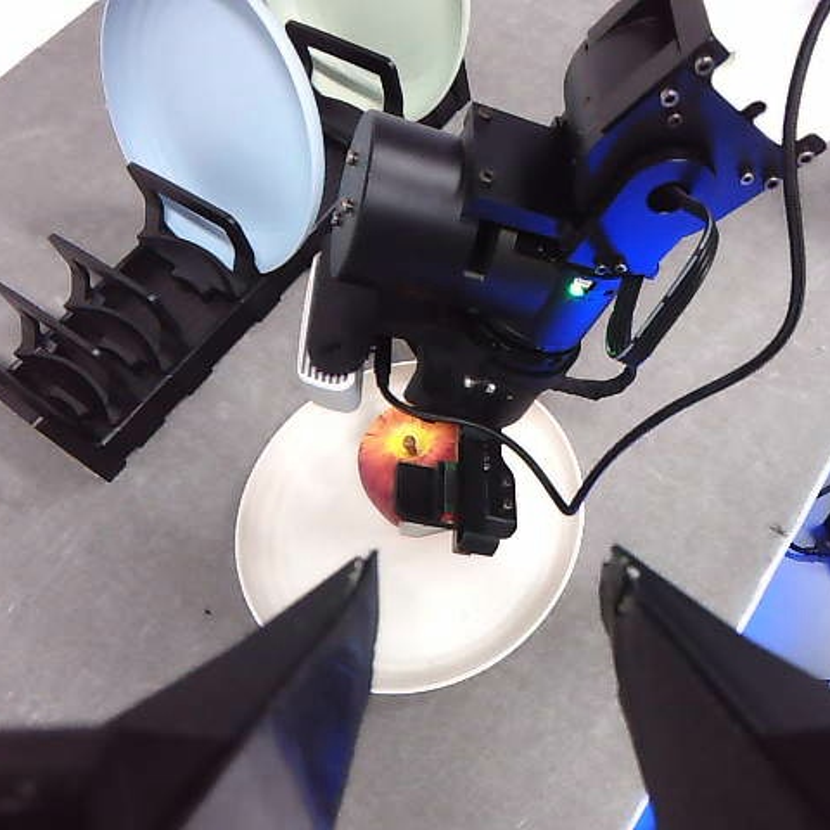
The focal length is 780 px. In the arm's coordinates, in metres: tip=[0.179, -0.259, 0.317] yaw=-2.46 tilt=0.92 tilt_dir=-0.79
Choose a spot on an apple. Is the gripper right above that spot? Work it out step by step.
Apple: pixel (391, 457)
Going straight down, the gripper lands at: (576, 793)
Offset right in the picture ≈ -0.078 m
Offset up in the picture ≈ 0.142 m
Picture right, in the arm's axes = (cos(yaw), sin(yaw)) = (cos(-2.46), sin(-2.46)) = (-0.777, -0.630)
Picture up, in the arm's axes = (-sin(yaw), cos(yaw)) = (0.630, -0.777)
Move = offset right * picture right + offset up * picture up = -0.078 * (-0.777, -0.630) + 0.142 * (0.630, -0.777) = (0.150, -0.061) m
Target = tip + move = (0.179, -0.259) + (0.150, -0.061) = (0.329, -0.320) m
Length of the move = sqrt(0.150^2 + (-0.061)^2) = 0.162 m
Lined up (within 0.02 m)? 0.162 >= 0.02, so no
